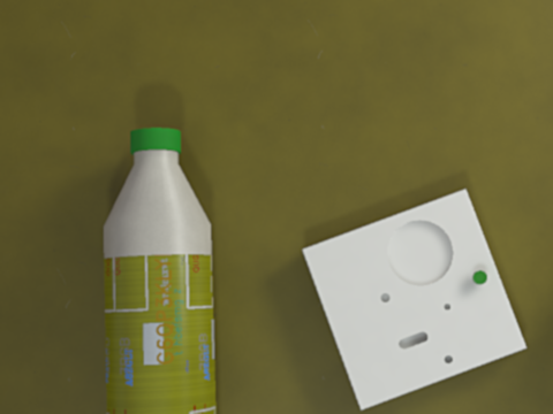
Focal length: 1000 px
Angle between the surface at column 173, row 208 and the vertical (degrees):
50
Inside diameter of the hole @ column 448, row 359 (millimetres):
5
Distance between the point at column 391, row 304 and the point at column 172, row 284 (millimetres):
132
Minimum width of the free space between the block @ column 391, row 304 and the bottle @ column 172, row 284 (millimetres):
55
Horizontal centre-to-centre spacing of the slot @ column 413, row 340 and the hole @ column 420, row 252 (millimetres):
53
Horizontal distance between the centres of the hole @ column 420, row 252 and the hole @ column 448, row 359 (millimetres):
67
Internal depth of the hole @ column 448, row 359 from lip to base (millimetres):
5
